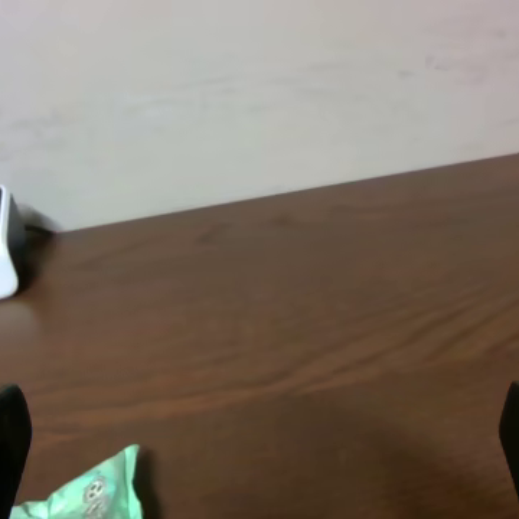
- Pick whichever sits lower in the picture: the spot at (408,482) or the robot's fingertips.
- The spot at (408,482)
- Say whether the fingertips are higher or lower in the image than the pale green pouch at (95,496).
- Higher
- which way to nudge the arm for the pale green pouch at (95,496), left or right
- Left
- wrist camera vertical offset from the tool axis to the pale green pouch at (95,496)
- Down: 15.0 cm
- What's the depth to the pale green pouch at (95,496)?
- Approximately 25.0 cm
